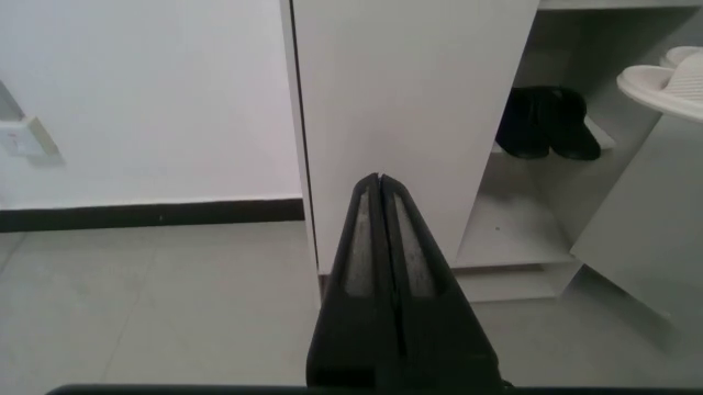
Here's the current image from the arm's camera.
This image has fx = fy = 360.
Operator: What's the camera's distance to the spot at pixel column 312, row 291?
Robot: 28.0 in
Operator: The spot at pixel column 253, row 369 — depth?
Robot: 23.9 in
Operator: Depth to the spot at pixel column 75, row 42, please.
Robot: 22.2 in
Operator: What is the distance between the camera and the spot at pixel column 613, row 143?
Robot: 20.7 in
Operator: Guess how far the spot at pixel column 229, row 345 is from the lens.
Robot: 25.1 in
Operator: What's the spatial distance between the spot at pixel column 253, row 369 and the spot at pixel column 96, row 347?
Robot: 11.3 in
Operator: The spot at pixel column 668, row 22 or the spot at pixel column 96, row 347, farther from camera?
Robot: the spot at pixel column 96, row 347
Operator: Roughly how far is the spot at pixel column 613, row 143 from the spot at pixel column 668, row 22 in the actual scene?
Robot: 6.2 in
